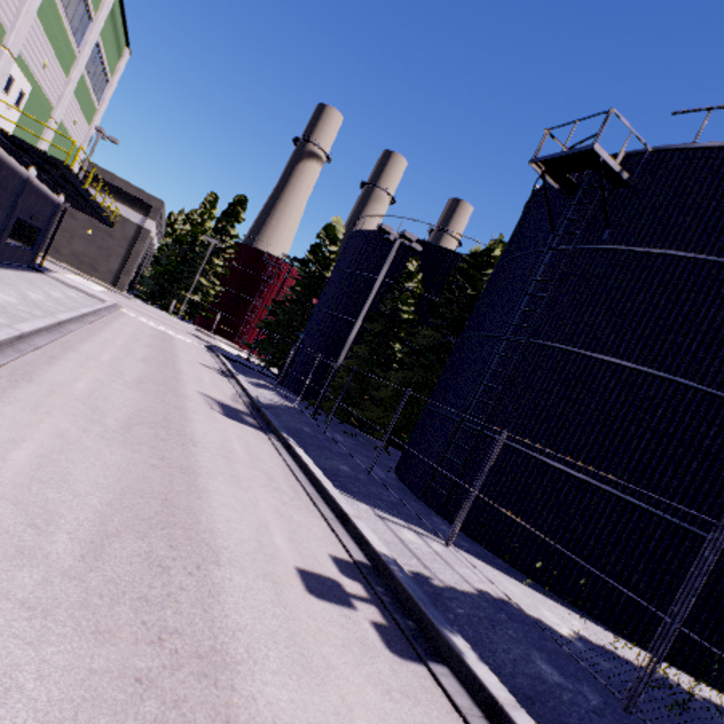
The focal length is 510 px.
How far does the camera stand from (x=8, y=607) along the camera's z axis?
3.67 meters

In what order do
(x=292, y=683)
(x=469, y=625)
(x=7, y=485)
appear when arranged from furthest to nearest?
(x=469, y=625), (x=7, y=485), (x=292, y=683)

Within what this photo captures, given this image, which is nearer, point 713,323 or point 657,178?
point 713,323

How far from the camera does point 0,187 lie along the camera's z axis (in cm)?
2266

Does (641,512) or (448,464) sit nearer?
(641,512)

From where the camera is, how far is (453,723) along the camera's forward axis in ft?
16.9

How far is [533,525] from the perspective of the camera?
13599 millimetres

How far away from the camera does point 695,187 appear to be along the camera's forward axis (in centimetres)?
1424

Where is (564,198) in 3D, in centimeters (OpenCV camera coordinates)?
(660, -531, 1777)

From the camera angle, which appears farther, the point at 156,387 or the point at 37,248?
the point at 37,248

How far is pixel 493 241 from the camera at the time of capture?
28081 millimetres

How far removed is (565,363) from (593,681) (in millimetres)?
8597

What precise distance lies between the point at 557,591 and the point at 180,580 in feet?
35.2

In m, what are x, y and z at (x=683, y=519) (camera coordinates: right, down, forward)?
(7.36, 3.67, 12.07)

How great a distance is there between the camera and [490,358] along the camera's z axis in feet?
56.4

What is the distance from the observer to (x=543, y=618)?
10169mm

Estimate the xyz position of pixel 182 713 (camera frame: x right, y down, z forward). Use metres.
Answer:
(-1.32, 2.57, 3.51)

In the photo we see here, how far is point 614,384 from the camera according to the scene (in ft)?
44.9

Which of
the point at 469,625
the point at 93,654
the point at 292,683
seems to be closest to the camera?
the point at 93,654

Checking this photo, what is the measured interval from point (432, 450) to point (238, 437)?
7174mm

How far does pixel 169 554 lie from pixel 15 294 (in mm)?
18128

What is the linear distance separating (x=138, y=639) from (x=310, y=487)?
25.3 ft

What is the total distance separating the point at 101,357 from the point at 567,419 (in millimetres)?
13597
